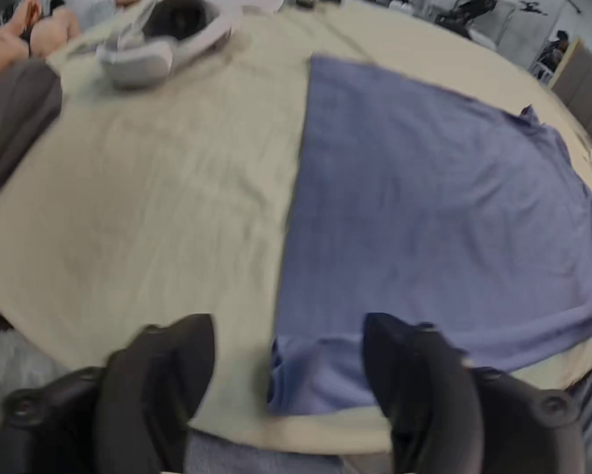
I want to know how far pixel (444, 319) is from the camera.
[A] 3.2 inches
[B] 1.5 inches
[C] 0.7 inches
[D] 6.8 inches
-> [D] 6.8 inches
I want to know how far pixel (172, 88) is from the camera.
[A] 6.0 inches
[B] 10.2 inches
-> [B] 10.2 inches
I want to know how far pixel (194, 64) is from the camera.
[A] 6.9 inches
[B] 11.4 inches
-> [B] 11.4 inches
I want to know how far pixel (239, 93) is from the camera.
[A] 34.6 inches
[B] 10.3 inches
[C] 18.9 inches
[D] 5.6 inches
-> [B] 10.3 inches
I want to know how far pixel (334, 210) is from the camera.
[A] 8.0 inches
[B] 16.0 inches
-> [A] 8.0 inches
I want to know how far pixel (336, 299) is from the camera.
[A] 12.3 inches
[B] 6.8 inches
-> [B] 6.8 inches
